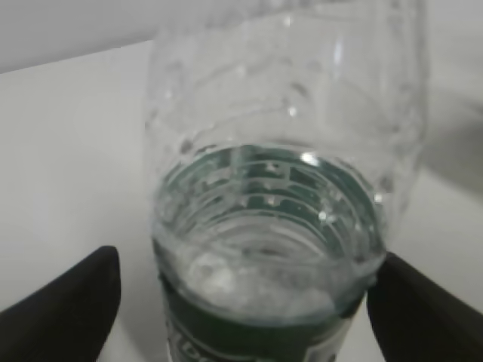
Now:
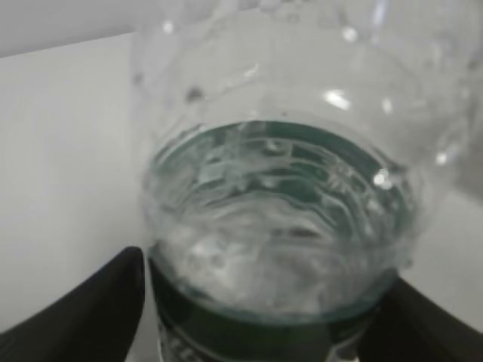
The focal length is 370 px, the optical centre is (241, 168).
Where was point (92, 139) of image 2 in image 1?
[77, 155]
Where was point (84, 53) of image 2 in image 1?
[71, 70]
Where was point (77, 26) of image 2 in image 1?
[63, 43]
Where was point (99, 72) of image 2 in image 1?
[85, 89]
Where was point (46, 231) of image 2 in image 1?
[33, 246]
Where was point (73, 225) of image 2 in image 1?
[59, 239]
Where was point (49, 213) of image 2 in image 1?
[36, 229]
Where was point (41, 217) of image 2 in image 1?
[29, 233]
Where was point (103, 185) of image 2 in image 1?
[87, 200]
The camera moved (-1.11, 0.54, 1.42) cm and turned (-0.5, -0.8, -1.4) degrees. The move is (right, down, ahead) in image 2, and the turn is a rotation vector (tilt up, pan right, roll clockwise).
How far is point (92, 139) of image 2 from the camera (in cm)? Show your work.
Same point in image 1: (77, 155)
Lens distortion: small
Corrected for the turn = (77, 155) rotated by (0.5, 0.8, 1.4) degrees = (83, 148)
Disparity in x = 83 − 92 = -9 px, too small to triangulate
Estimated depth ≈ 24.1 cm
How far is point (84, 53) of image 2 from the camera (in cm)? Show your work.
Same point in image 1: (71, 70)
Lens distortion: small
Corrected for the turn = (71, 70) rotated by (0.5, 0.8, 1.4) degrees = (79, 63)
Disparity in y = 63 − 53 = 10 px
Pixels from centre = 63 − 168 = -105 px
Depth = (focal length × move down − pixels from centre × move ahead) ÷ disparity = (370 × 0.54 − (-105) × 1.42) ÷ 10 = (199.8 − (-149.1)) ÷ 10 = 348.9 ÷ 10 = 34.9 cm
